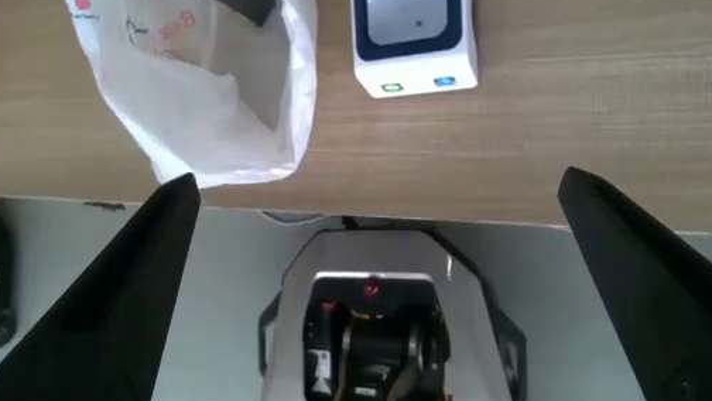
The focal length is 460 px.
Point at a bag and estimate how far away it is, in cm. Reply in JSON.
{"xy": [205, 76], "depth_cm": 46.7}
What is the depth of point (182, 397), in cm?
138.8
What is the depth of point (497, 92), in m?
0.392
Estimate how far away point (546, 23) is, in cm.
37.9
